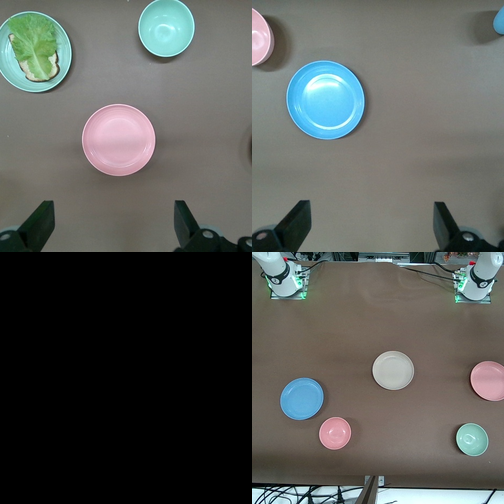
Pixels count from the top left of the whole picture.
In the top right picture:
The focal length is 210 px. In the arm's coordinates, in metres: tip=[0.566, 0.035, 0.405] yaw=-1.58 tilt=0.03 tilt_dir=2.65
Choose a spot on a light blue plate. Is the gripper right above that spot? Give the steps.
Light blue plate: at (326, 99)
Spot straight below the gripper: (385, 130)
Offset right in the image: about -0.152 m
Offset up in the image: about 0.086 m
Image right, in the arm's axes = (cos(yaw), sin(yaw)) = (cos(-1.58), sin(-1.58)) = (-0.009, -1.000)
Image up, in the arm's axes = (-sin(yaw), cos(yaw)) = (1.000, -0.009)
Move = offset right * image right + offset up * image up = -0.152 * (-0.009, -1.000) + 0.086 * (1.000, -0.009) = (0.087, 0.151) m
Target = tip + move = (0.566, 0.035) + (0.087, 0.151) = (0.653, 0.186) m
Distance to move = sqrt(0.087^2 + 0.151^2) = 0.174 m
Lined up (within 0.02 m)? 0.174 >= 0.02, so no
